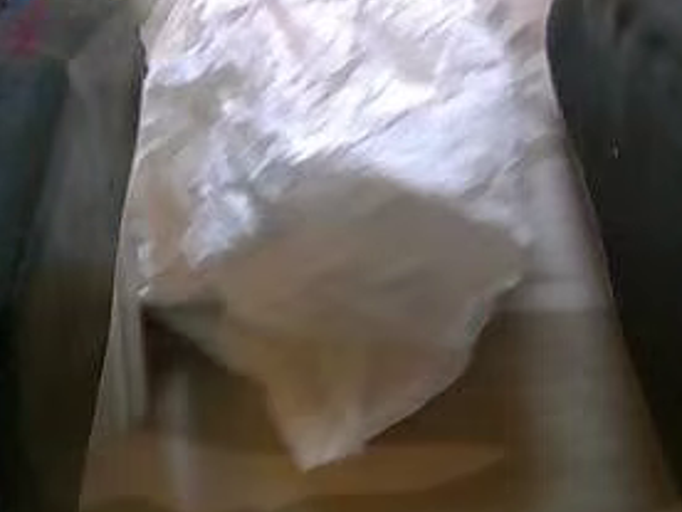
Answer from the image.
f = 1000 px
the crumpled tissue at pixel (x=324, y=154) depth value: 4 in
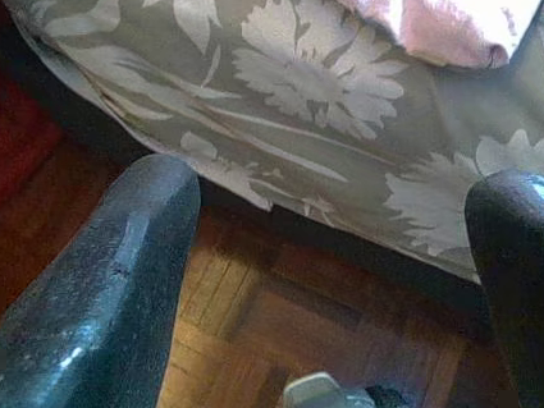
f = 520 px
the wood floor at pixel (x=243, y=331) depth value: 25 in
